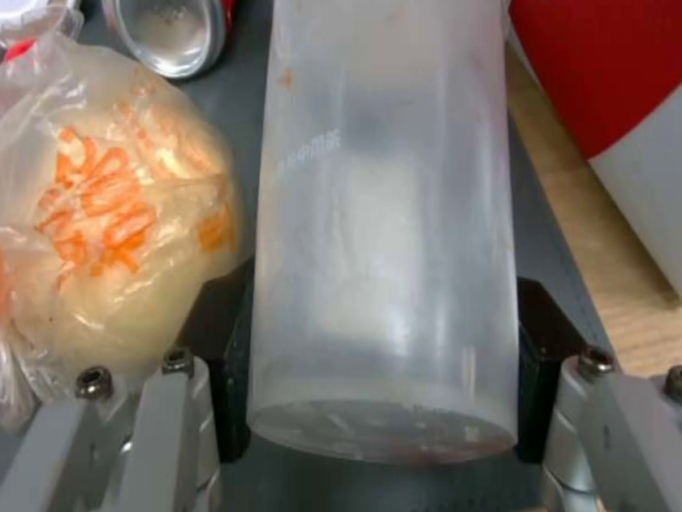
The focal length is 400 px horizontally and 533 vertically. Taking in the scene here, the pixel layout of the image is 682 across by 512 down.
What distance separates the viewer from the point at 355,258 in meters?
0.081

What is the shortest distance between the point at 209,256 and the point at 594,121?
0.424ft

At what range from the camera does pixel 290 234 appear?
88 millimetres

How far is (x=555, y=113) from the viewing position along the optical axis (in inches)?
6.28

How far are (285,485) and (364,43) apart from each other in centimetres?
9.4

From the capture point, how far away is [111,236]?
114mm

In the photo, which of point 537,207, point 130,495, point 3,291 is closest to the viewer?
point 130,495

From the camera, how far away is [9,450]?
0.134 meters

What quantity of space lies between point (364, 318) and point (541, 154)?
0.110 meters

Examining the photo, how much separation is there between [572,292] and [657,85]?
4.8cm

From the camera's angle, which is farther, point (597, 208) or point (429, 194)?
point (597, 208)

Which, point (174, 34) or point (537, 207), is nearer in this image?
point (537, 207)

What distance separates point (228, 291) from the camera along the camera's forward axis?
0.105m

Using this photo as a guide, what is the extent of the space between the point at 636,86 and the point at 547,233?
0.041 m

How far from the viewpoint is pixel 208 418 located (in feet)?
0.276

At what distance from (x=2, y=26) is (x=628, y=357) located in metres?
0.352

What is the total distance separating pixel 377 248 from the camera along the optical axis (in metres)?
0.081

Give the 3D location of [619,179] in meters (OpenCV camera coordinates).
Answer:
(0.087, -0.018, 0.124)

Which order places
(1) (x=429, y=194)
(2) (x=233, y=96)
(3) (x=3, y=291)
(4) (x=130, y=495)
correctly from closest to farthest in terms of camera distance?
(4) (x=130, y=495) < (1) (x=429, y=194) < (3) (x=3, y=291) < (2) (x=233, y=96)

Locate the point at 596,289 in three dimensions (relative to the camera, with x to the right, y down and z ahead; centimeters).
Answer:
(8.0, 0.8, 12.5)

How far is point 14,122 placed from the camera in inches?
4.87

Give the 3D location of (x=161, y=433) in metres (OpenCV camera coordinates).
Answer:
(-0.032, 0.023, 0.068)
